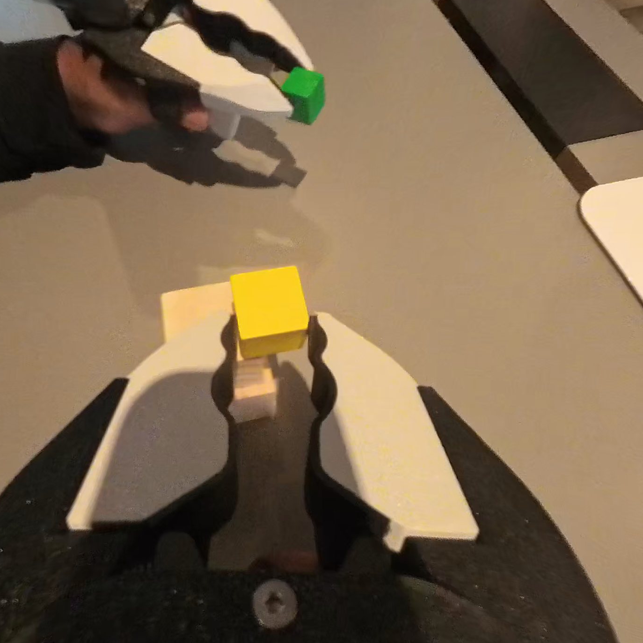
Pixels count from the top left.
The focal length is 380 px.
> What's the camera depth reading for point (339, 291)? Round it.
28 centimetres
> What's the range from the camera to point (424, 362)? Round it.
26 centimetres
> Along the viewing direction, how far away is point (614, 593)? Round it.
21 centimetres
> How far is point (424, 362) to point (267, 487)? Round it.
13 centimetres
